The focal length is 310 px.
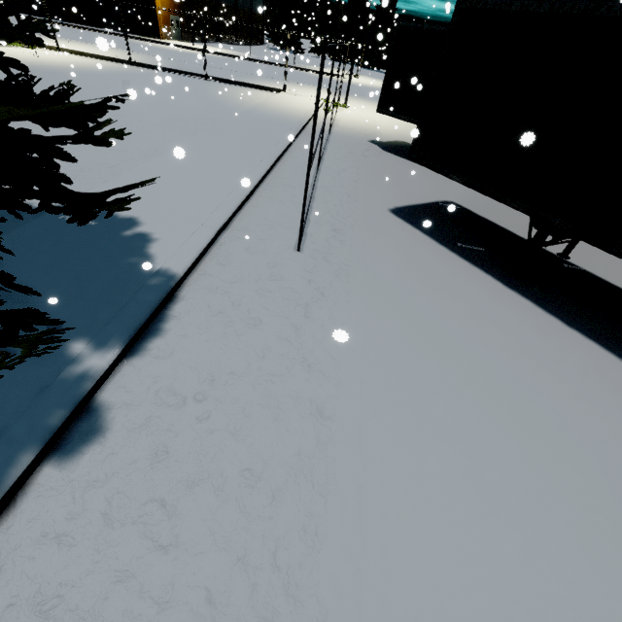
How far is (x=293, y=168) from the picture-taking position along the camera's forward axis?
9516 millimetres

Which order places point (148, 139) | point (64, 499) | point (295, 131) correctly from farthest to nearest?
1. point (295, 131)
2. point (148, 139)
3. point (64, 499)

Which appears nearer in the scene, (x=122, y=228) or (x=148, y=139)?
(x=122, y=228)

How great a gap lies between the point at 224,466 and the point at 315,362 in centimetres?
161

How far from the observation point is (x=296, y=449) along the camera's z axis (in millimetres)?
3117

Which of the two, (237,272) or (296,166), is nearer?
(237,272)

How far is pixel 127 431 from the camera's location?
2998 mm

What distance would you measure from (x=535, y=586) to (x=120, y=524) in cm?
346

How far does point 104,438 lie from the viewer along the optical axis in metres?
2.92

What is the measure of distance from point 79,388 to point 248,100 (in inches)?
731

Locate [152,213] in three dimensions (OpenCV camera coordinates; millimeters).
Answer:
(-3040, -1868, 5949)

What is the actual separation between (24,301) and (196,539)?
356cm

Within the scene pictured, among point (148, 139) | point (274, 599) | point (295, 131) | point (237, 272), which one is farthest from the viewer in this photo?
point (295, 131)

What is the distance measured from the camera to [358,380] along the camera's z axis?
157 inches

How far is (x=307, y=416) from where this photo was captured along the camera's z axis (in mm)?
3412

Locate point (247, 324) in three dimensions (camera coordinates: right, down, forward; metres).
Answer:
(-0.88, 0.18, 4.30)

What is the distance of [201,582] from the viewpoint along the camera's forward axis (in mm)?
2281

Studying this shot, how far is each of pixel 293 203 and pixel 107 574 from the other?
7058 mm

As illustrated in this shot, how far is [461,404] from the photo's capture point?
393 centimetres

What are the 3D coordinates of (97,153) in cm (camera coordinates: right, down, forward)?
(-567, -420, 827)

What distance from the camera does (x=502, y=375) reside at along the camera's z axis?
4.41 meters

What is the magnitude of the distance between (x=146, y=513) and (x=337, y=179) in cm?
908

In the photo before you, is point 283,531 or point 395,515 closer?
point 283,531
